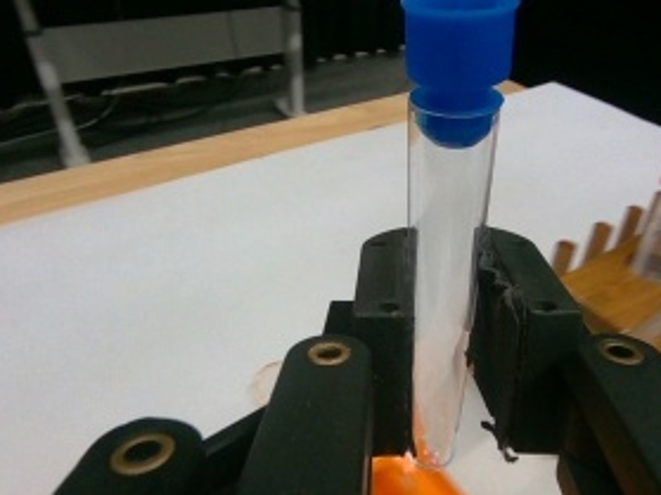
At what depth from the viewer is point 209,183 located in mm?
421

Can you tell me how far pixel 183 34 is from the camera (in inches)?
66.85

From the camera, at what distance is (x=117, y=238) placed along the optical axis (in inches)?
14.36

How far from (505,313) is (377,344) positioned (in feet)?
0.068

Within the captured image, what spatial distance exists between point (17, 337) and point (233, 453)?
0.271 m

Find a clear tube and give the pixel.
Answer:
[451, 283]

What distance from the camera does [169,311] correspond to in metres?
0.309

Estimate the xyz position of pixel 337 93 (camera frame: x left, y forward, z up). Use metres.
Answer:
(-0.036, 2.186, 0.647)

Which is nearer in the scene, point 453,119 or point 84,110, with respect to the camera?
point 453,119

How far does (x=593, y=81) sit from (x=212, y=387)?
1.162 metres

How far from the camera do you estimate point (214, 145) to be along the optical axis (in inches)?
20.24

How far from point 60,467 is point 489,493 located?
0.186m

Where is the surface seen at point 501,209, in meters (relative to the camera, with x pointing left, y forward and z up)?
(-0.135, 0.395, 0.030)

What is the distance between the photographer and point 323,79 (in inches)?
90.91

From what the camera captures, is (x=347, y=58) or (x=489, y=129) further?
(x=347, y=58)

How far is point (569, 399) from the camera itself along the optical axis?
0.072 m

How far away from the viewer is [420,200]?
0.074 meters

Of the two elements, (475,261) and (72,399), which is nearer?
(475,261)
